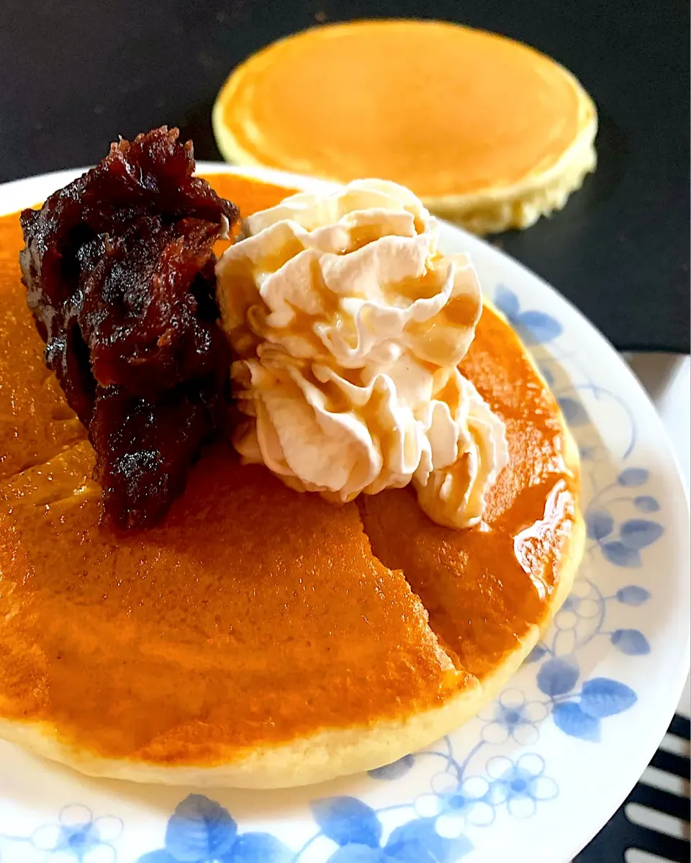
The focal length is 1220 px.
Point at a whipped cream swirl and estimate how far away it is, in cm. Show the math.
Position in the image: (359, 350)
Edge pixels: (289, 198), (437, 521)
Apparent span = √((437 − 289)² + (521 − 198)²) = 355 px
Actual span ≈ 7.0 cm
Depth = focal length × actual span / apparent span = 1220 × 7.0 / 355 = 24.1 cm
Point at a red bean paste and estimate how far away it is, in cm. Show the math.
Position in the image: (133, 316)
Edge pixels: (122, 139), (147, 523)
Apparent span = √((147 − 122)² + (523 − 139)²) = 385 px
Actual span ≈ 7.3 cm
Depth = focal length × actual span / apparent span = 1220 × 7.3 / 385 = 23.1 cm
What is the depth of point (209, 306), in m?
0.239
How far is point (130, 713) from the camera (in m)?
0.225
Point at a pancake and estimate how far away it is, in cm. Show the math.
Position in the image: (415, 116)
Edge pixels: (224, 88), (591, 142)
Apparent span = √((591 − 224)² + (142 − 88)²) = 371 px
Actual span ≈ 12.4 cm
Depth = focal length × actual span / apparent span = 1220 × 12.4 / 371 = 40.8 cm
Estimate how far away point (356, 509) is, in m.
0.247
